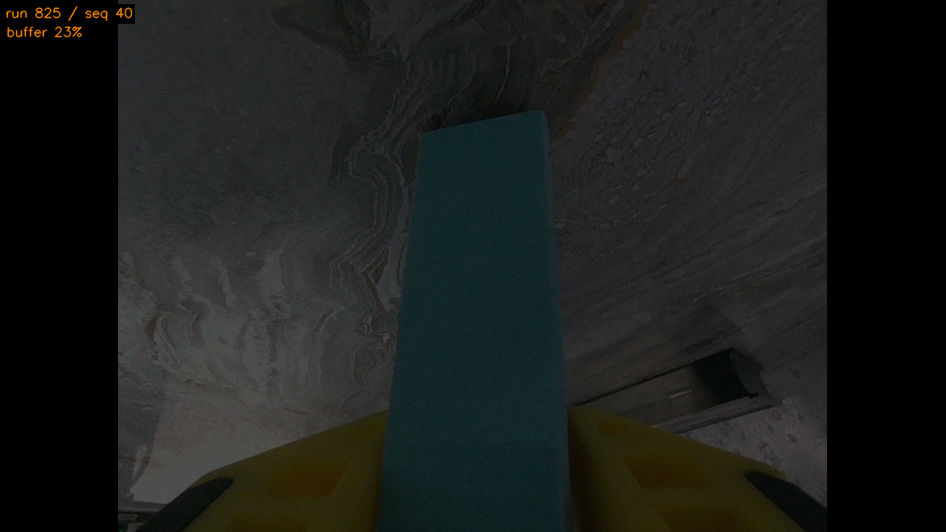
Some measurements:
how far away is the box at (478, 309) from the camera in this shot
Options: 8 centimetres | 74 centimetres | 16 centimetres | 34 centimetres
8 centimetres
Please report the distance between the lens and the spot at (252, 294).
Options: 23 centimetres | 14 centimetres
14 centimetres
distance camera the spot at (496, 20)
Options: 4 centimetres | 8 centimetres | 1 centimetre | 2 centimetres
8 centimetres
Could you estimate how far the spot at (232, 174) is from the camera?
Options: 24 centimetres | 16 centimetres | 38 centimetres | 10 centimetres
10 centimetres
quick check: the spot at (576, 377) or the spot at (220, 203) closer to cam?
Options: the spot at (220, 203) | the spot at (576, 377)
the spot at (220, 203)
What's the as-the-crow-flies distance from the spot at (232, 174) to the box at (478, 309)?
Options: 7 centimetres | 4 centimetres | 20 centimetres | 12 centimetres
7 centimetres
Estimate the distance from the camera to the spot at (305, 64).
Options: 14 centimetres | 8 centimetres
8 centimetres
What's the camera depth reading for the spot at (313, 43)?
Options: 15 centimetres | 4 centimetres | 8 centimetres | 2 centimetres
8 centimetres
